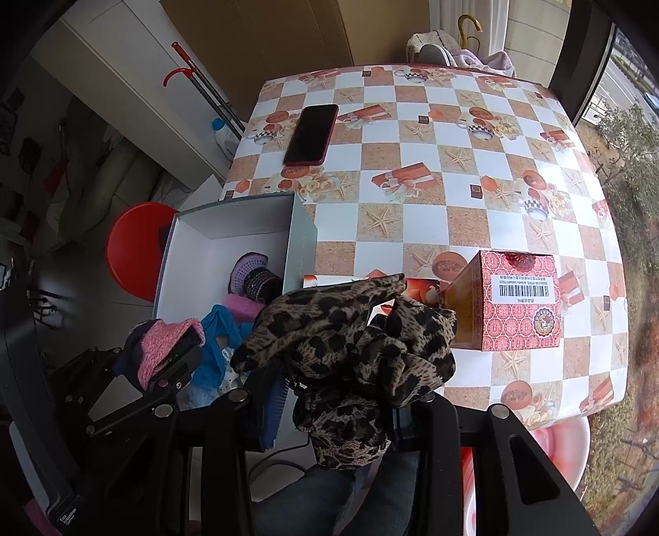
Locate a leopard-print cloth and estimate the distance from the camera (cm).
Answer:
(350, 342), 8.4 cm

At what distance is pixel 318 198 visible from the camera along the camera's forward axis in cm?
38.6

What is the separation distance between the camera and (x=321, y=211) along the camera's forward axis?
0.38 metres

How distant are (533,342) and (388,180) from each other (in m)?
0.31

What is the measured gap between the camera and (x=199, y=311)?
382mm

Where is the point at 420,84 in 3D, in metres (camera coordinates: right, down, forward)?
(0.192, -0.428, 0.403)

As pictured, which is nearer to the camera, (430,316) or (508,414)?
(508,414)

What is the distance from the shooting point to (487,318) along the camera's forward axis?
0.16m

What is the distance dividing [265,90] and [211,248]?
17.15 inches

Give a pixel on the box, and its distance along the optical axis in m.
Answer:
(231, 223), 0.358 m

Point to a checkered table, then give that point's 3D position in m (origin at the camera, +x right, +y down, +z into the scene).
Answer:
[453, 173], at (0.194, -0.172, 0.346)

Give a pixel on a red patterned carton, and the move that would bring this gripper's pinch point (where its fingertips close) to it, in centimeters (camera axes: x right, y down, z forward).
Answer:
[519,301], offset (14.0, -2.2, 2.4)

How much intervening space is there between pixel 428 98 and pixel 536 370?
0.52 metres

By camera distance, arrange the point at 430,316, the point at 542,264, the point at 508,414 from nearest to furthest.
the point at 508,414, the point at 430,316, the point at 542,264

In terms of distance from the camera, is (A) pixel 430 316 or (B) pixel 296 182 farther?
(B) pixel 296 182

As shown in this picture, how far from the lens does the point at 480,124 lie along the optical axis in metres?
0.35

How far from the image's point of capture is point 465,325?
0.653ft

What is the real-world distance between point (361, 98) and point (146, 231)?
72.8 centimetres

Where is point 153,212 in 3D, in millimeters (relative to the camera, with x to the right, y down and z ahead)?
(-572, -222, 646)

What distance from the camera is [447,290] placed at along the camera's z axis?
9.95 inches

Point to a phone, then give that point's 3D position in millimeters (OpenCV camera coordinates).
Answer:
(311, 134), at (-38, -272, 413)

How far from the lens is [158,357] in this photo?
12.8 centimetres
